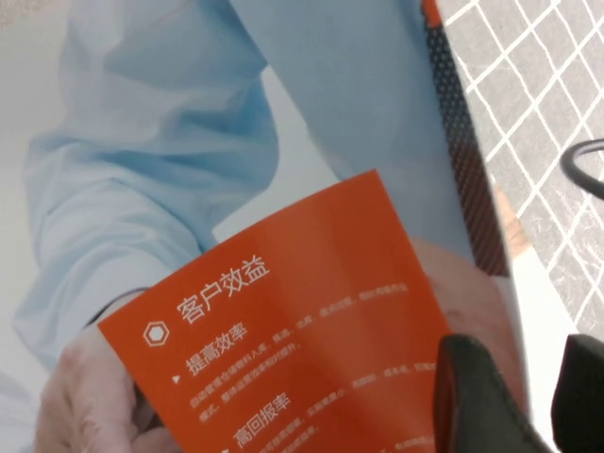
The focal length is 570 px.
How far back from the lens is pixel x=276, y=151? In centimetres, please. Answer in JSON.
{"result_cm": 23.8}
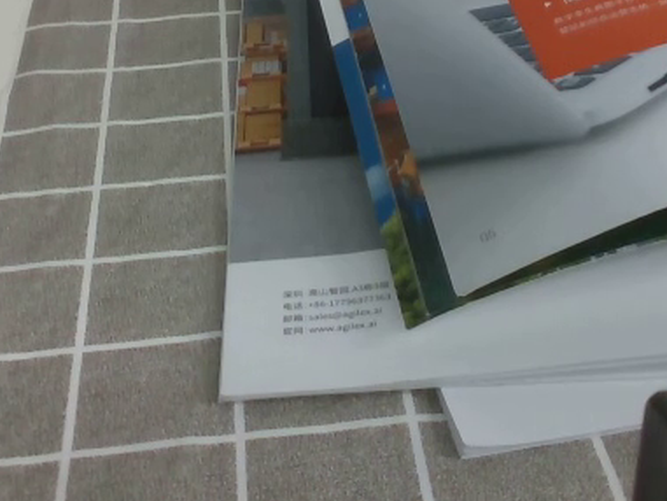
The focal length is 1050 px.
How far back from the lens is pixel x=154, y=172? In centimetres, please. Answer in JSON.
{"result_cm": 37.1}
